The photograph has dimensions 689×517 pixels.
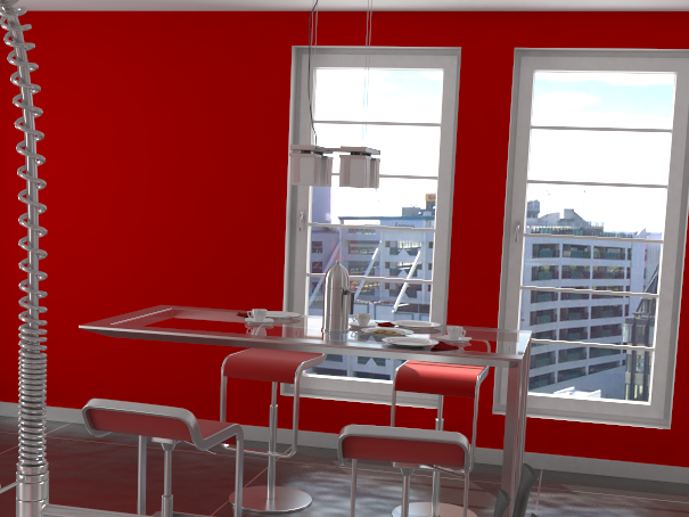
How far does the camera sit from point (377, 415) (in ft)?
19.8

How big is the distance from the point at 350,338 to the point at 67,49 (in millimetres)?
3458

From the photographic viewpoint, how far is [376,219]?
6.11m

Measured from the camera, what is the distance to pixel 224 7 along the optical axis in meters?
6.01

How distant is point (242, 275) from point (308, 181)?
2.35 metres

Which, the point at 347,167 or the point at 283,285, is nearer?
the point at 347,167

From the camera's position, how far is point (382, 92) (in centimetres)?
607

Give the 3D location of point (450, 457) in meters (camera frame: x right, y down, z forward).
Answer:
(0.32, 0.60, 3.04)

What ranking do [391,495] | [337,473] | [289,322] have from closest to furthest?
[289,322]
[391,495]
[337,473]

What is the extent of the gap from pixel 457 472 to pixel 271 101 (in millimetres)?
2597

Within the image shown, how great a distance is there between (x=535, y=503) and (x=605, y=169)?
76.9 inches

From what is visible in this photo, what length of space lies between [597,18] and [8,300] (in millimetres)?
4020

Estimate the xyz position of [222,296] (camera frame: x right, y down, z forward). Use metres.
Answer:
(-0.75, 0.24, 6.23)

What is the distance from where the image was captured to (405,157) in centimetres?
605

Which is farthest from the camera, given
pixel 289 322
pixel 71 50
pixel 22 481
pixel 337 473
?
pixel 71 50

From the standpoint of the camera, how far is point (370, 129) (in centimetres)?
609

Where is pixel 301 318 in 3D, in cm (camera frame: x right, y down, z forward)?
(-19, 26, 441)

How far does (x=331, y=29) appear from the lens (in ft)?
19.6

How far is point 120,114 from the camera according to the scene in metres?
6.31

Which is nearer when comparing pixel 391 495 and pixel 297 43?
pixel 391 495

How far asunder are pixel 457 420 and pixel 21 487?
15.9ft

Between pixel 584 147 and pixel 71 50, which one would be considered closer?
pixel 584 147

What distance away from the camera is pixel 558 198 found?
19.2 feet
